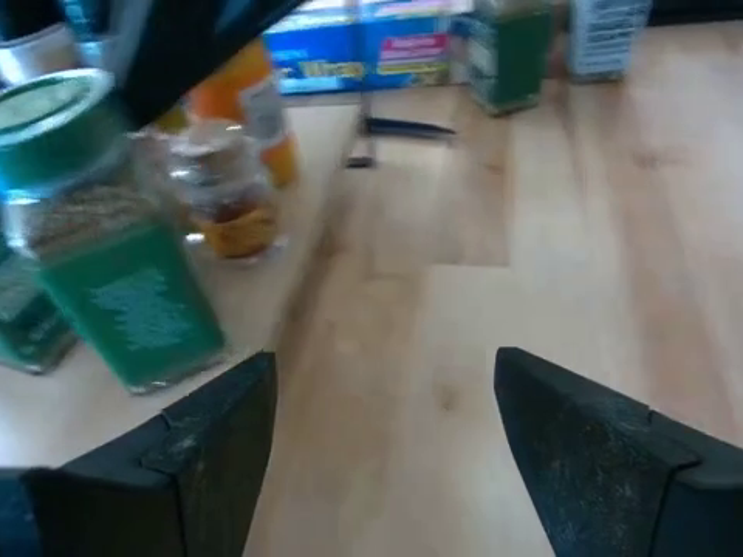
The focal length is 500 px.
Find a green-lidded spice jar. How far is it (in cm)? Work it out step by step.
Position in the image: (511, 30)
Opposite edges: (469, 58), (547, 58)
Size in the image = 547 - 469 = 78 px
Real size ≈ 5.5 cm
Distance from the camera = focal length · real size / size in the image = 500 · 5.5 / 78 = 35.3 cm
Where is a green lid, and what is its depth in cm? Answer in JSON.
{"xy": [36, 133], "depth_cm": 12.2}
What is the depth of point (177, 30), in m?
0.146
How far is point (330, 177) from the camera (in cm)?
28.2
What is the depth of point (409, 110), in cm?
41.4
